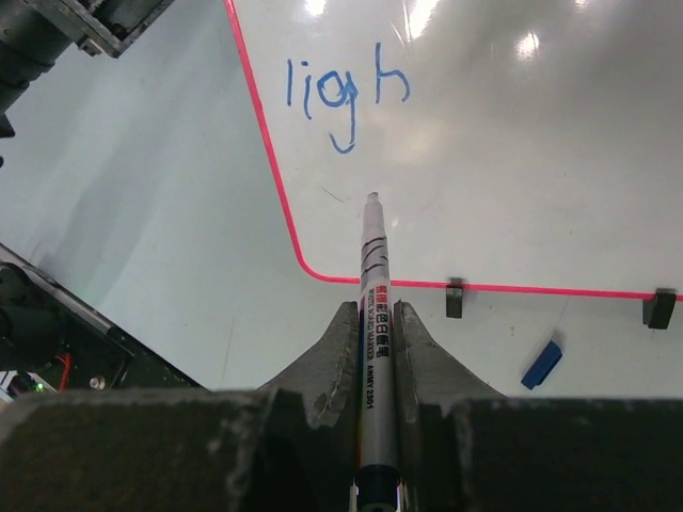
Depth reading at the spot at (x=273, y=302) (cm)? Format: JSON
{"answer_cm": 44}
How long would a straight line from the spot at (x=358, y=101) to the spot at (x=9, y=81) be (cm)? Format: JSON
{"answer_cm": 22}
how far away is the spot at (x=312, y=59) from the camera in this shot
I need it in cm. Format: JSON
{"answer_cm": 29}
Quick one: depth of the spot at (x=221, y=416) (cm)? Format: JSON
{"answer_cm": 3}
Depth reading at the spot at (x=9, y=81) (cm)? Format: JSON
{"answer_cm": 31}
